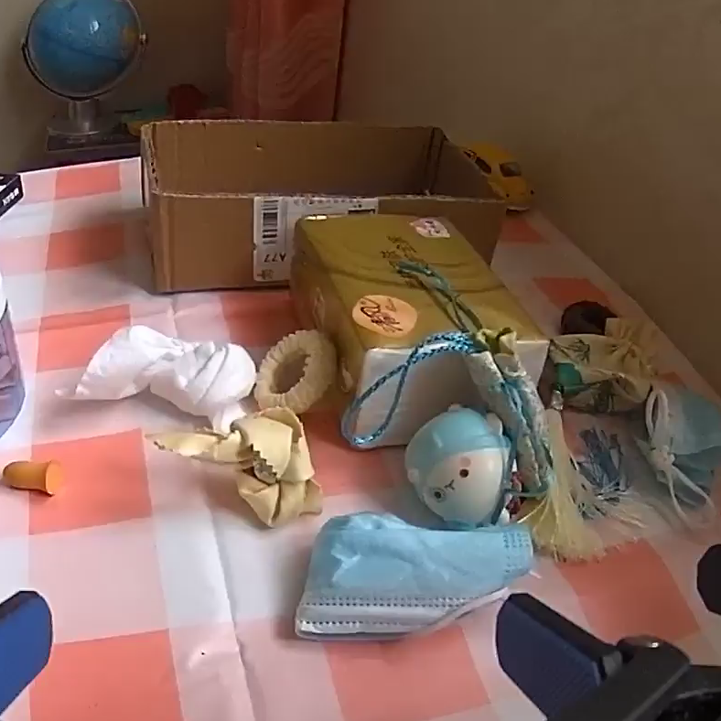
Is the mask seen at (382,575)'s center x pixel coordinate greater than the globe seen at (87,38)'s?
Answer: Yes
Which direction, left or right, in the image should the globe seen at (87,38) be carried to place it onto the mask seen at (382,575)?
Answer: Right
